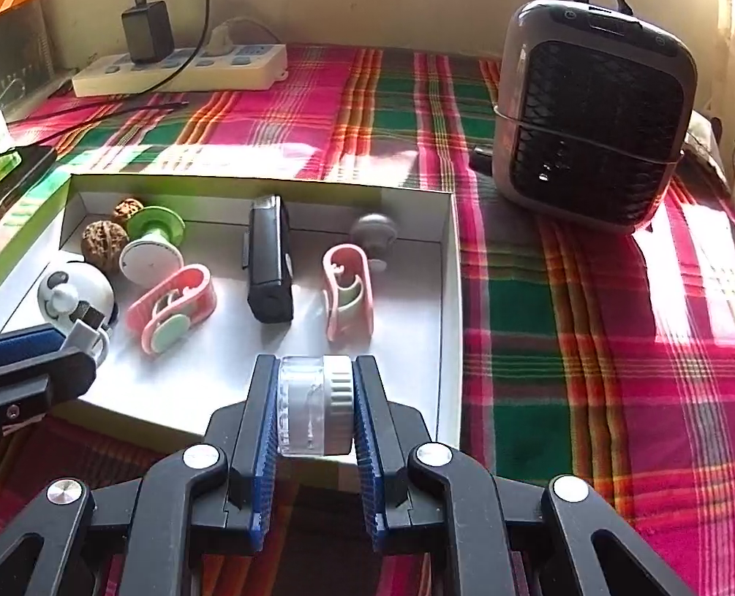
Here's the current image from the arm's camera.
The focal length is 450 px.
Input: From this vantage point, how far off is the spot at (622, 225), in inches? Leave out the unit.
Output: 9.7
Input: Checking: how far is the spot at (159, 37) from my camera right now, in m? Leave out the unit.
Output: 0.391
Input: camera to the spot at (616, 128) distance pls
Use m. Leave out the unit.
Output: 0.207
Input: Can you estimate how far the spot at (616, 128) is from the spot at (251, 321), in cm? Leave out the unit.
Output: 22.0
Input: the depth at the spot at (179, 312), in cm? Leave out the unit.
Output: 20.0
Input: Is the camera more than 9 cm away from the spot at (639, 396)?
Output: yes
